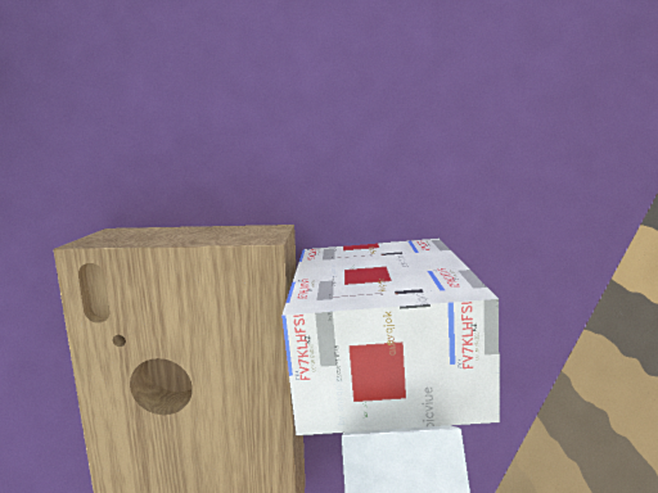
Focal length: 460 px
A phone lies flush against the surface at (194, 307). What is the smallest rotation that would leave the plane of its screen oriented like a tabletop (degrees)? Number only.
0

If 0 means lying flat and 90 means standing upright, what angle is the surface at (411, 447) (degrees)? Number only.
32

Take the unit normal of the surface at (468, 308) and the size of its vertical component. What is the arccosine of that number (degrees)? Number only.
1

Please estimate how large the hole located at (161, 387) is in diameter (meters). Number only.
0.034

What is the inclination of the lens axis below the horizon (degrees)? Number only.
77

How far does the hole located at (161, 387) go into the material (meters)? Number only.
0.024

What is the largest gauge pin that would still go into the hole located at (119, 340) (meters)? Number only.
0.007

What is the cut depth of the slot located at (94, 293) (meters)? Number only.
0.007

